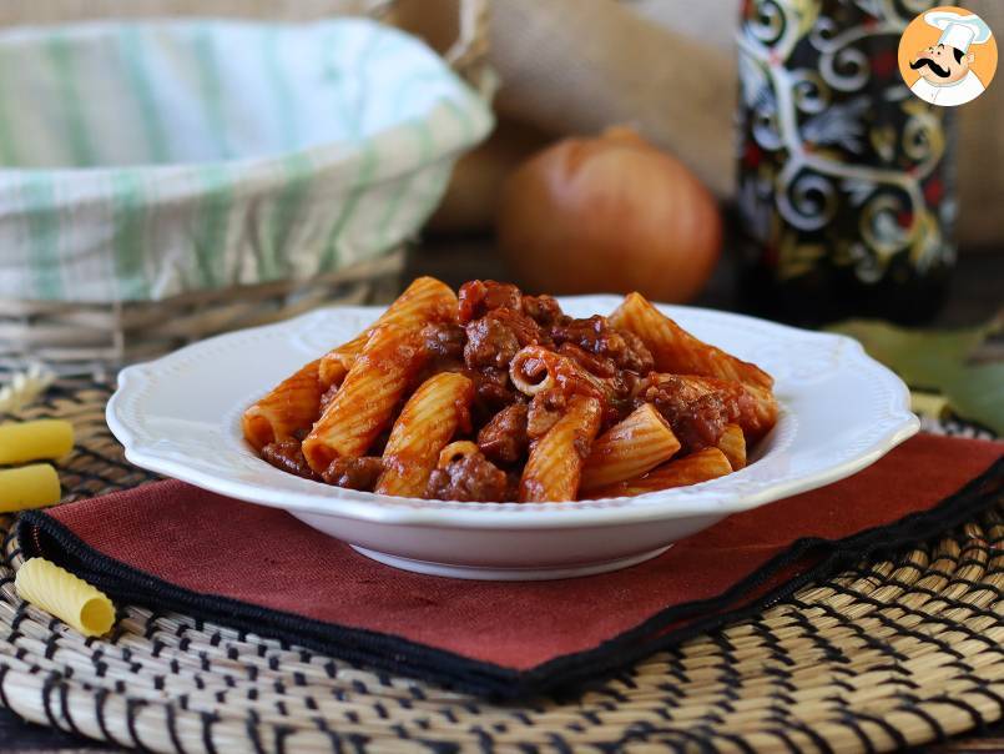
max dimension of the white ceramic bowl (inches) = 8.4
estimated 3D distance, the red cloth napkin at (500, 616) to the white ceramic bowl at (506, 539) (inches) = 0.8
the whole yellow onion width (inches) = 2.9
